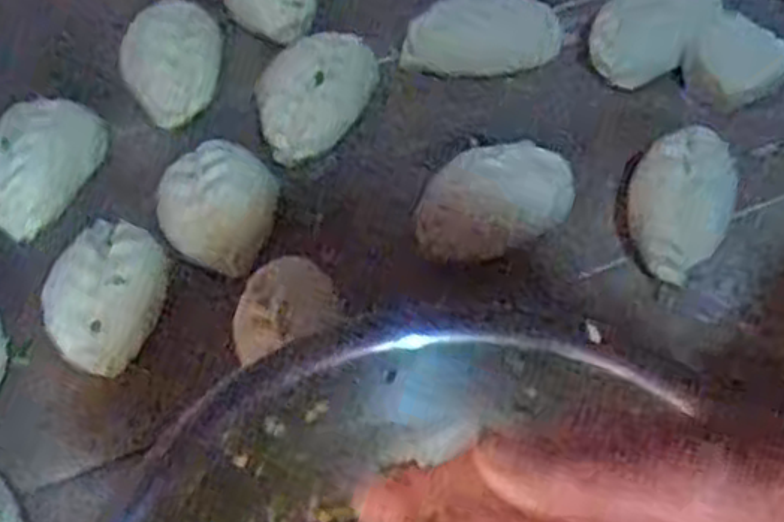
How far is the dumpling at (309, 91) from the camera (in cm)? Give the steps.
Endpoints: (317, 32), (317, 157)
True span ~ 8.5 cm
Apparent span = 157 - 32 = 125 px
Focal length ~ 1040 px
Distance from the camera = focal length * true span / apparent span = 1040 * 8.5 / 125 = 70.7 cm
